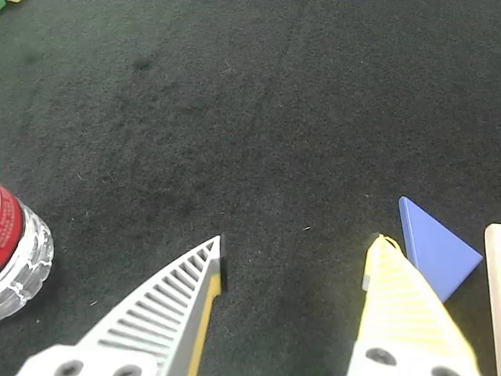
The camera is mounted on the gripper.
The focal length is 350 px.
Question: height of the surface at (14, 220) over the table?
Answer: about 0.04 m

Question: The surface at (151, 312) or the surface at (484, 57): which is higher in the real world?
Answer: the surface at (151, 312)

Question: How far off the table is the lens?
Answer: about 0.17 m

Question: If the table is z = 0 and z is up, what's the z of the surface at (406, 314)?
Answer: about 0.08 m

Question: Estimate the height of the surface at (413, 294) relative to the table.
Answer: about 0.07 m

